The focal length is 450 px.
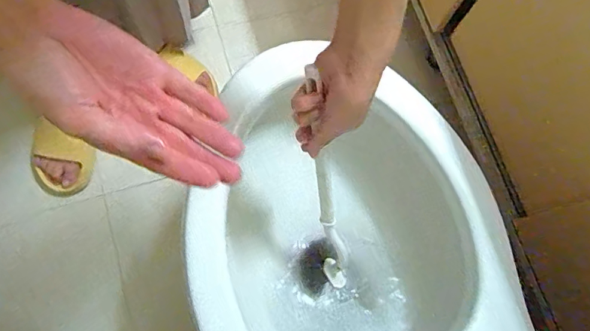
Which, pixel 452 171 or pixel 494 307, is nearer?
pixel 494 307

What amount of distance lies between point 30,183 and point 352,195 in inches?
26.55

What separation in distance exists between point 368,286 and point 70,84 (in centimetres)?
51.1

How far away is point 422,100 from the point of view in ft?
1.813

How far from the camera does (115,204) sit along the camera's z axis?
34.57 inches

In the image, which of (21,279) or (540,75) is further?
(21,279)

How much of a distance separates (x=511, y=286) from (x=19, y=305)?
0.850m

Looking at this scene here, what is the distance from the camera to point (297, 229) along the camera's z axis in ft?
2.127

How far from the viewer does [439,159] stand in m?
0.541

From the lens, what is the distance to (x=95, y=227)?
2.869 feet

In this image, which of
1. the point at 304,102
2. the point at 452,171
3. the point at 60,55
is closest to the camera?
the point at 60,55

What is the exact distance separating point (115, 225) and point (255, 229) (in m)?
0.364

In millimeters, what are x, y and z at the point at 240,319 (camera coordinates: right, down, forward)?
(-59, 165, 481)

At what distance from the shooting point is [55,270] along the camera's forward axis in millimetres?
890

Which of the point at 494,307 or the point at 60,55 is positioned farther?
the point at 494,307

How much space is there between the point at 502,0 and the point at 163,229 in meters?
0.764

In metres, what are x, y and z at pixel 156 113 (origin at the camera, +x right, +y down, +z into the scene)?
(-0.089, -0.033, 0.289)

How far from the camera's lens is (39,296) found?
0.870 meters

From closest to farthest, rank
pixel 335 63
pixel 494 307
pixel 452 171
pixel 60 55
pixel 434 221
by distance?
pixel 60 55 < pixel 335 63 < pixel 494 307 < pixel 452 171 < pixel 434 221

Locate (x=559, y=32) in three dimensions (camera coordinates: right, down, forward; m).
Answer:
(0.407, -0.205, 0.690)

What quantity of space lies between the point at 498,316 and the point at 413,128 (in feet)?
0.759

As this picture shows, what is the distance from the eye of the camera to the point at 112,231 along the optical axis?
86.3cm

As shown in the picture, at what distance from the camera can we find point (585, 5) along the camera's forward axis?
0.638 metres
